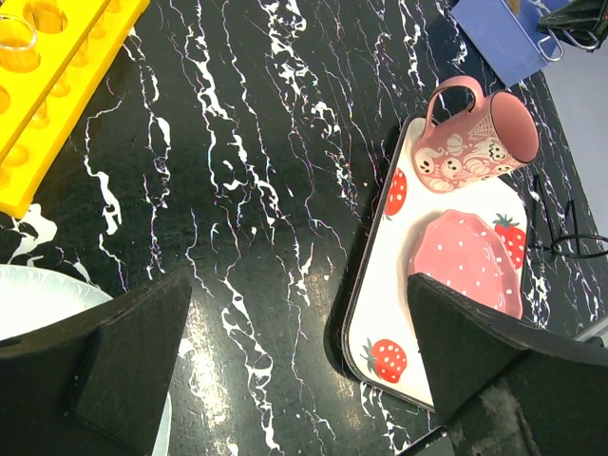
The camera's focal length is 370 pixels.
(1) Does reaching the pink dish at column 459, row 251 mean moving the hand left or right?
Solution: right
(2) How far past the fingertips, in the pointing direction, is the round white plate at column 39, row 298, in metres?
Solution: 0.036
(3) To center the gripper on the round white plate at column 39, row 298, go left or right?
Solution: left
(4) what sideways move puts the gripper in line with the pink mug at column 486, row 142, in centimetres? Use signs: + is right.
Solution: +19.1
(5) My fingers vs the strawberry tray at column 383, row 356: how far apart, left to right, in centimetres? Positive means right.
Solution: +8.4
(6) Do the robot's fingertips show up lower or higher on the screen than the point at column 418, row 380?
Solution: higher
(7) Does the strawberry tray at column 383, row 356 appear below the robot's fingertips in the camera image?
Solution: yes
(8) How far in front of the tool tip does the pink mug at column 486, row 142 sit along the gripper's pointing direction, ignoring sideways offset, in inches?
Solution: 9.5
